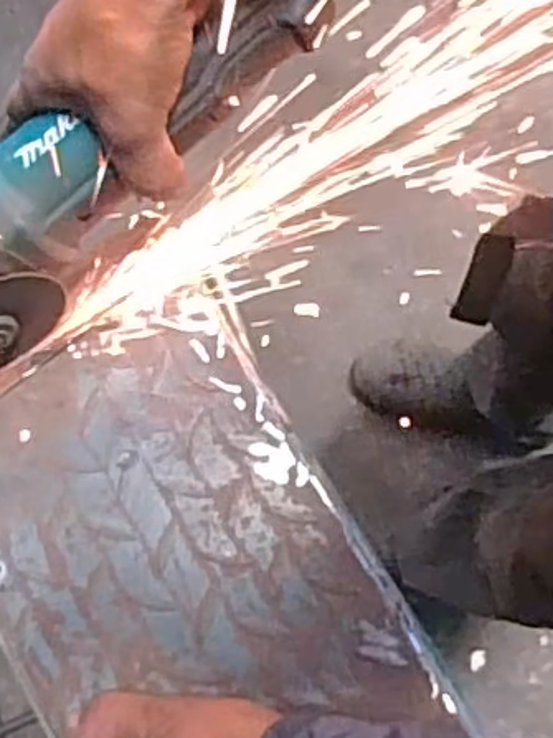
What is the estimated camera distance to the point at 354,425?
4.502 ft

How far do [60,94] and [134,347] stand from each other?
0.15 meters

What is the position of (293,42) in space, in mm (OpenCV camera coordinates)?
(8, -163, 478)

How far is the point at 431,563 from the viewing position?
1172mm

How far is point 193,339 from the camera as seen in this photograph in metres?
0.56

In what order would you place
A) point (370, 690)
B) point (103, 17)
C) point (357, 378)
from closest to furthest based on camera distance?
1. point (103, 17)
2. point (370, 690)
3. point (357, 378)

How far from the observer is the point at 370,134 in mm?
583

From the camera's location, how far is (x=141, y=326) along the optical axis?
55.3cm

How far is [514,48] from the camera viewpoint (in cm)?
58.6

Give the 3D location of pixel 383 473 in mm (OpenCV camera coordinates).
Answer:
(144, 140, 1352)

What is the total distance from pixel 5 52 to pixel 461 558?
978 mm

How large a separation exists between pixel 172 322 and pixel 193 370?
3.1cm

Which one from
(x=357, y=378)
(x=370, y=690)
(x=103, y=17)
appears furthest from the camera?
(x=357, y=378)

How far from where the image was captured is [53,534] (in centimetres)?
53.0

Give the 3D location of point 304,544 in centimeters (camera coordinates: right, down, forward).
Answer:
(1.4, 9.5, 53.9)

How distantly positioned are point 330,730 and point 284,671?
0.07 m

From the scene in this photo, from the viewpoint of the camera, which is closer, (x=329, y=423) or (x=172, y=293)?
(x=172, y=293)

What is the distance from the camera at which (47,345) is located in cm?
54.7

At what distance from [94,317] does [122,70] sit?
167mm

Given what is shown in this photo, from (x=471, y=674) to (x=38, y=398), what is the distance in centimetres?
93.9

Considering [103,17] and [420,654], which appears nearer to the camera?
[103,17]

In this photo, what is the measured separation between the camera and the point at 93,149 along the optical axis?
475 mm
